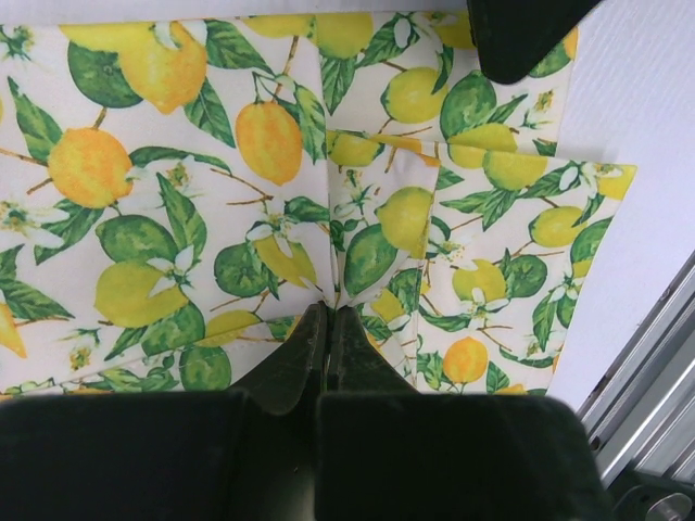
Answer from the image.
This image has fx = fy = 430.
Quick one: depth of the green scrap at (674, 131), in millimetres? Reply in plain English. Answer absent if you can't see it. absent
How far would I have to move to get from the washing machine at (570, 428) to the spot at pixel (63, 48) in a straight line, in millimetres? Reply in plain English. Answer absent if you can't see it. absent
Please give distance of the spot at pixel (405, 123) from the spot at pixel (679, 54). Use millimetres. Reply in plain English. Roughly 106 mm in a straight line.
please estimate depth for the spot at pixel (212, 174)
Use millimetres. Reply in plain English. I'd estimate 140 mm.
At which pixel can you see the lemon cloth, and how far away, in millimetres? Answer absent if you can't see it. (217, 194), 143 mm
